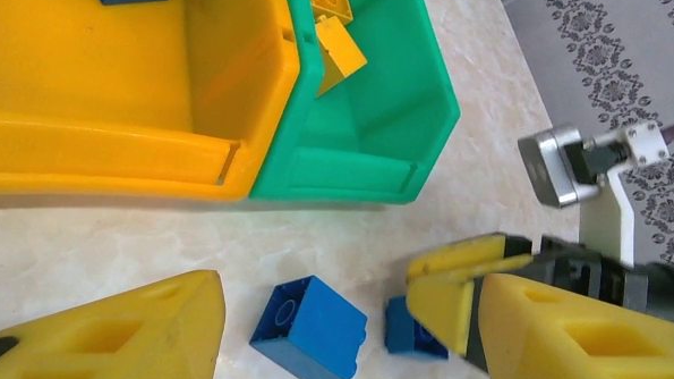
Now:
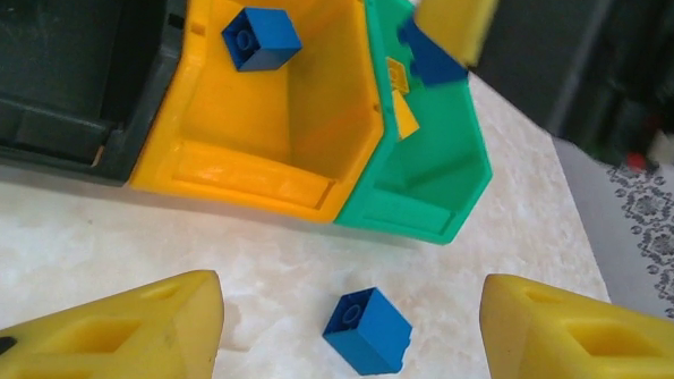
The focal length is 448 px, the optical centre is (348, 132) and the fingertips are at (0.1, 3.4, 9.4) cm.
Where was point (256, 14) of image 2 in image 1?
out of view
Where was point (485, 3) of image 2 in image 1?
out of view
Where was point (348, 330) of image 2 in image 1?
[278, 338]
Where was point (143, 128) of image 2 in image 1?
out of view
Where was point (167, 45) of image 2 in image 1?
out of view
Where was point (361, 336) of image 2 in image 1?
[294, 344]
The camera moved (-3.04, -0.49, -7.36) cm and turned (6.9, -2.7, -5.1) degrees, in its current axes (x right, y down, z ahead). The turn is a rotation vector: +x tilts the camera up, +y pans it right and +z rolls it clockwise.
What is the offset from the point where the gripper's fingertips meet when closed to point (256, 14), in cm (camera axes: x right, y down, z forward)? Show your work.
Match in image 1: out of view, so can't triangulate
Estimated depth ≈ 29.6 cm
Right of the camera = (x - centre x) × depth / focal length = (256 - 348) × 29.6 / 448 = -6.1 cm
Down from the camera = (y - centre y) × depth / focal length = (14 - 132) × 29.6 / 448 = -7.8 cm
From the fingertips = (right, down, depth) - fingertips = (-6.1, -7.8, 29.6) - (0.1, 3.4, 9.4) = (-6.2, -11.2, 20.2) cm
Between the fingers? no
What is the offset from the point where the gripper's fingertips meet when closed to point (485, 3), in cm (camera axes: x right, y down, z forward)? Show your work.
Match in image 1: out of view, so can't triangulate
Estimated depth ≈ 14.3 cm
Right of the camera = (x - centre x) × depth / focal length = (485 - 348) × 14.3 / 448 = 4.4 cm
Down from the camera = (y - centre y) × depth / focal length = (3 - 132) × 14.3 / 448 = -4.1 cm
From the fingertips = (right, down, depth) - fingertips = (4.4, -4.1, 14.3) - (0.1, 3.4, 9.4) = (4.3, -7.5, 4.9) cm
Between the fingers? no
